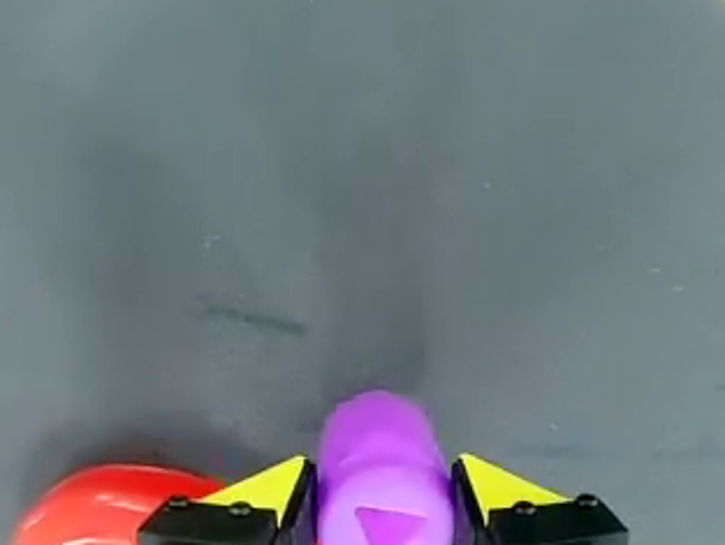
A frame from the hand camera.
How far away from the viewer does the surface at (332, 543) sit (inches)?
Its depth is about 4.2 inches.

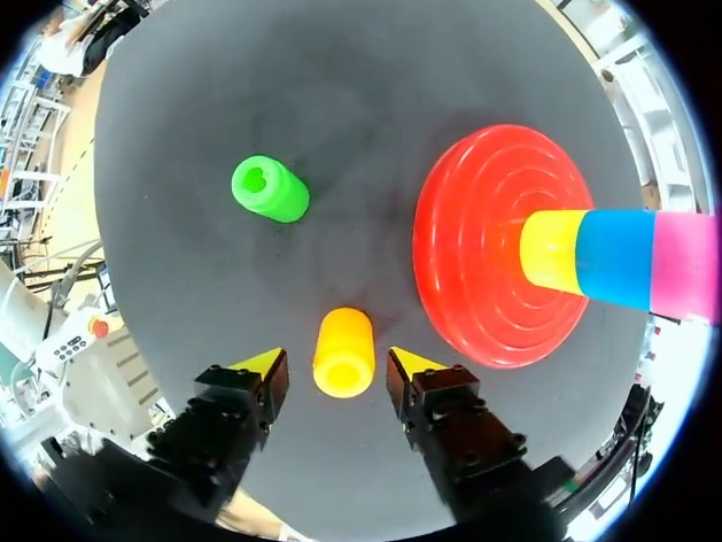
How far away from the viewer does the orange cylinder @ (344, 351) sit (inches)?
Its depth is about 3.8 inches.

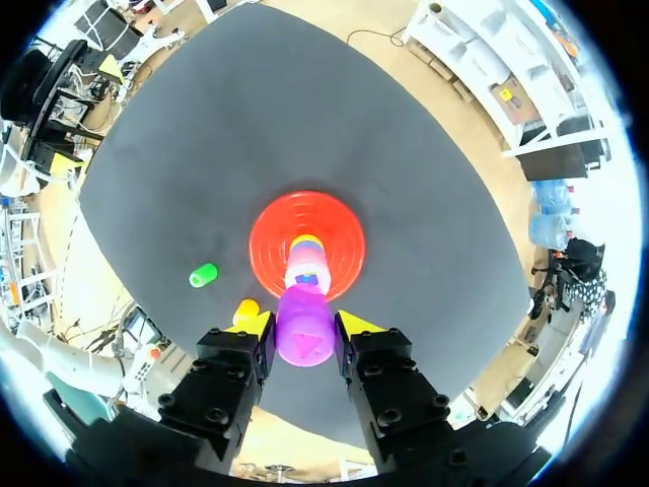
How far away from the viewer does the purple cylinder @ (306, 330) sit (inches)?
Its depth is about 3.9 inches.

